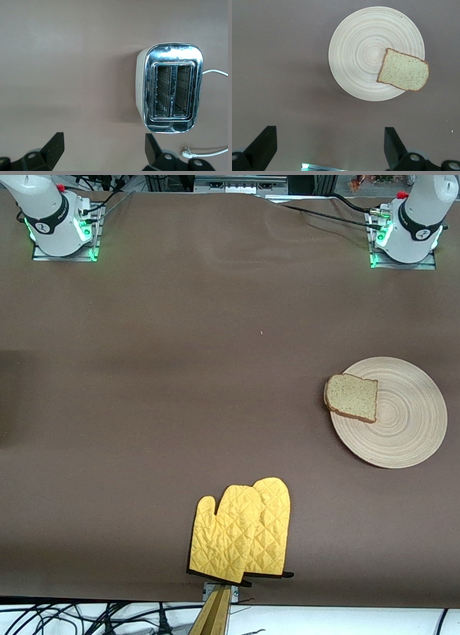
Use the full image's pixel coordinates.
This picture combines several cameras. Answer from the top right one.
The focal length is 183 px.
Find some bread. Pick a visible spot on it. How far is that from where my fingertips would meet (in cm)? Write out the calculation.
Where the fingertips would meet: pixel (331, 130), depth ≈ 16.4 cm
Bread: pixel (403, 70), depth ≈ 55.9 cm
Ahead = object depth − fingertip depth = 55.9 − 16.4 = 39.5 cm
Right of the fingertips ≈ 19.7 cm
Down from the fingertips ≈ -3.5 cm
Total distance = √(ahead² + right² + down²) = √(39.5² + 19.7² + (-3.5)²) = 44.3 cm
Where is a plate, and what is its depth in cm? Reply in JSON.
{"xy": [362, 59], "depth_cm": 59.7}
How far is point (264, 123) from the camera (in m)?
0.669
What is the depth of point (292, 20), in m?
0.595
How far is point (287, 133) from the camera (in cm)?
67.2
